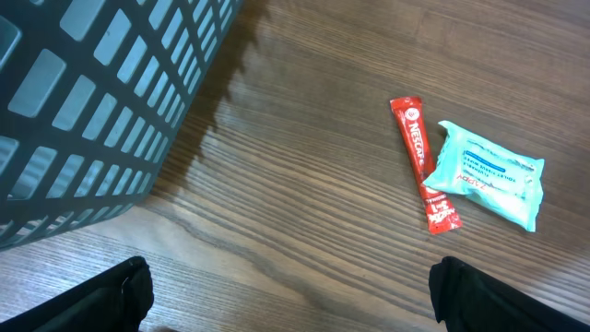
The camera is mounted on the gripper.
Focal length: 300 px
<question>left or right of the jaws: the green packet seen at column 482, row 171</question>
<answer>Should be right.</answer>
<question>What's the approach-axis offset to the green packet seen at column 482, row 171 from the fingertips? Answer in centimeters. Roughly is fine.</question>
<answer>About 20 centimeters along the axis.</answer>
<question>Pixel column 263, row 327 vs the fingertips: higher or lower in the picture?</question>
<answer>In the picture, pixel column 263, row 327 appears lower than the fingertips.</answer>
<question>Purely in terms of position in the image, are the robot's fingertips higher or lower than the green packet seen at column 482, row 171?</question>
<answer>The robot's fingertips are lower in the image.</answer>
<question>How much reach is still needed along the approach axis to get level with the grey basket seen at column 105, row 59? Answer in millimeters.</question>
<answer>87 millimeters ahead.</answer>
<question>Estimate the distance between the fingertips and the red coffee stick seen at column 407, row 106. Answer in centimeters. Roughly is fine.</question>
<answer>It measures 29 centimeters.</answer>
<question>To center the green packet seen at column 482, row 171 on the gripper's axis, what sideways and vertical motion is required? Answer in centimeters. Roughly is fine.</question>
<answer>It's 19 centimeters to the right and 7 centimeters down in the gripper's frame.</answer>
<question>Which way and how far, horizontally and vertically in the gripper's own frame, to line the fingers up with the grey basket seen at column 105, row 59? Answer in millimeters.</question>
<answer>The alignment correction needed for the grey basket seen at column 105, row 59 in the end effector's frame is 95 millimeters to the left and 55 millimeters up.</answer>
